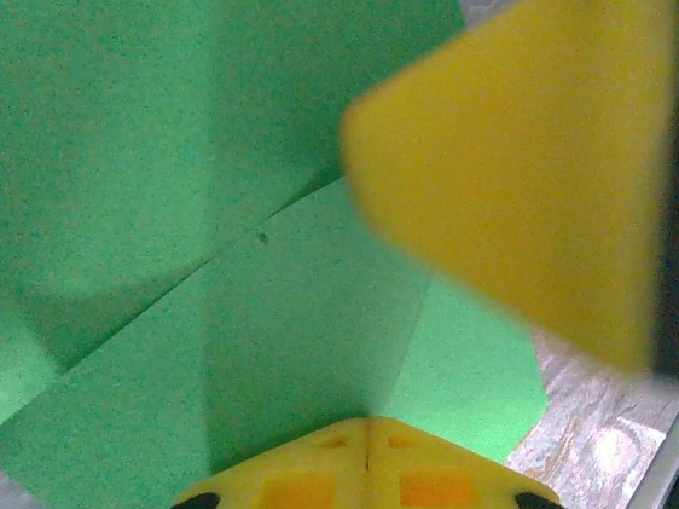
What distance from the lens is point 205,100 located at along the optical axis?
0.210 feet

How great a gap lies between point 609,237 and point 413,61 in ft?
0.200

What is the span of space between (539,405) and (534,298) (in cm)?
9.9

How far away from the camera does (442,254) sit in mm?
53

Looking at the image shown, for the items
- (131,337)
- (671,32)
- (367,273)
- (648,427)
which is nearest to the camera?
(671,32)

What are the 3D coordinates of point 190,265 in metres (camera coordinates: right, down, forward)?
(-0.021, 0.002, 0.066)

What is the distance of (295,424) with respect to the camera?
0.265ft

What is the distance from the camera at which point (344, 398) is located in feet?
0.285

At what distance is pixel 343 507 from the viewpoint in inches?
2.37

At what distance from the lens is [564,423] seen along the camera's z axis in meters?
0.147

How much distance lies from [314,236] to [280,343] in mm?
18

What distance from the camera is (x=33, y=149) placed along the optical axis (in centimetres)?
5.4

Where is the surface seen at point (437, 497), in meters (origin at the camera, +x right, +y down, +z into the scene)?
(0.015, 0.037, 0.071)

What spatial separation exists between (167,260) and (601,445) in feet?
0.569

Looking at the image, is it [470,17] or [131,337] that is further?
[470,17]

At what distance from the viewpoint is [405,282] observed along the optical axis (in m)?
0.092

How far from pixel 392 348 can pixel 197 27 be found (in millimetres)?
63

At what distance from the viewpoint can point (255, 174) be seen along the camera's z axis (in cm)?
7.0

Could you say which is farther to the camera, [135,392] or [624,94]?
[135,392]

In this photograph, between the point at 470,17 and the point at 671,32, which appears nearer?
the point at 671,32

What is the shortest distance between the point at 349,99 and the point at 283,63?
0.013m

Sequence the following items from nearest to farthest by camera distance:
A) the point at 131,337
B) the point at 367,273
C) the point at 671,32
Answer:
the point at 671,32 → the point at 131,337 → the point at 367,273

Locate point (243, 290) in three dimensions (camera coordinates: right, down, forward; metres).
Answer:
(-0.014, 0.005, 0.071)
